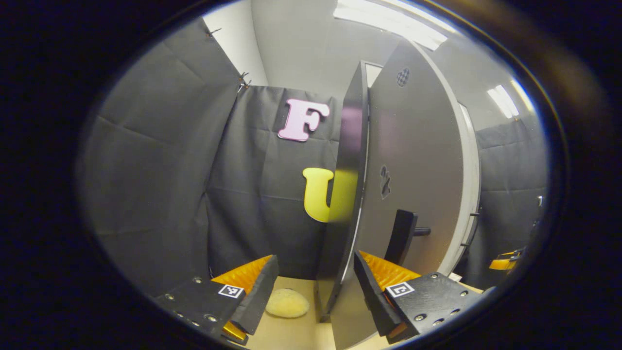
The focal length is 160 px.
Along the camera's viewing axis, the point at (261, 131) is 84.9 centimetres out.
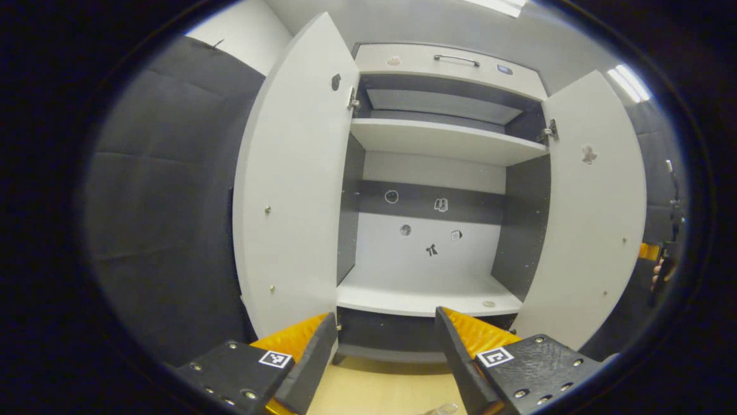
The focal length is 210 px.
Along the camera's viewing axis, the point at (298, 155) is 23.7 centimetres out.
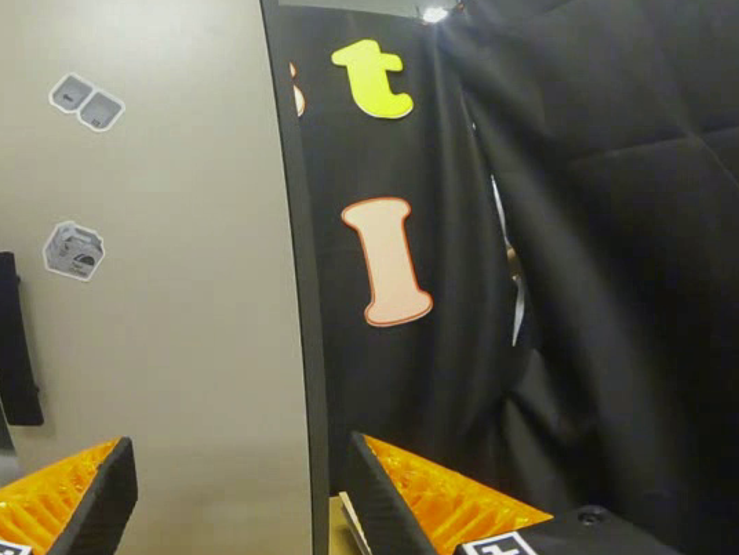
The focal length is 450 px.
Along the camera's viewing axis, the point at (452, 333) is 104.8 centimetres out.
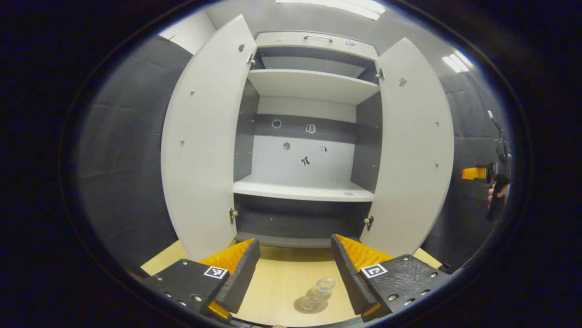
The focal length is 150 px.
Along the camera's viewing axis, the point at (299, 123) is 66.5 centimetres out.
